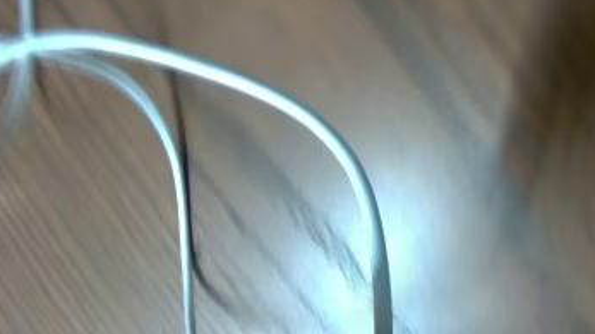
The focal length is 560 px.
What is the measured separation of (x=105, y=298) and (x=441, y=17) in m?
0.16

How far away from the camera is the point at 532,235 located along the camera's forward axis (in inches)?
5.89

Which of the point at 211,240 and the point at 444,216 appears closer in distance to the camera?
the point at 444,216

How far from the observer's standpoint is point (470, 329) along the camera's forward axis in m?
0.16

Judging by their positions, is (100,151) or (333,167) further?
(100,151)

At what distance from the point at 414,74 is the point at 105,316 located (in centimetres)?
14.6

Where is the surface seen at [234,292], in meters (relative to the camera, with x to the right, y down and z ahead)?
(-0.021, 0.042, 0.193)

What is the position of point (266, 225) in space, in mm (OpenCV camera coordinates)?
(-9, 19, 183)

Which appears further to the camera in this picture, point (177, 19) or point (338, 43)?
point (177, 19)

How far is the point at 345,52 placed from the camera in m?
0.16

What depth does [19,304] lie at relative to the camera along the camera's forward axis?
9.23 inches

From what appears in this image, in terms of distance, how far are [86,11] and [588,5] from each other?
156mm

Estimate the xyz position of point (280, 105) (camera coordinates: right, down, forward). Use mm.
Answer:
(-4, -19, 173)

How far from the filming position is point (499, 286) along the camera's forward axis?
156 mm

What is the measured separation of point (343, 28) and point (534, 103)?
58 millimetres

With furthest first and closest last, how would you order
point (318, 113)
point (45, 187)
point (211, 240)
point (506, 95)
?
point (45, 187), point (211, 240), point (318, 113), point (506, 95)

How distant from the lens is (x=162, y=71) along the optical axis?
0.19 m

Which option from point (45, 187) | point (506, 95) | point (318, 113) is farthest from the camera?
point (45, 187)

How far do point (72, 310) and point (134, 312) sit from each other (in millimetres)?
28

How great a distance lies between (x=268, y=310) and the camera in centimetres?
18.9

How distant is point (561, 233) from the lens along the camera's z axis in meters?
0.15

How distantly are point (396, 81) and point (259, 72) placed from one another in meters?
0.04

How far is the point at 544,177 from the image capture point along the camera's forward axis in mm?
145
